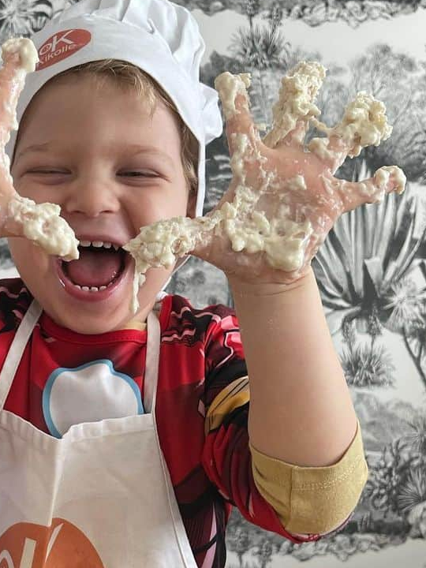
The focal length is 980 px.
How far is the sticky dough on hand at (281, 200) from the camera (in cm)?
54.4
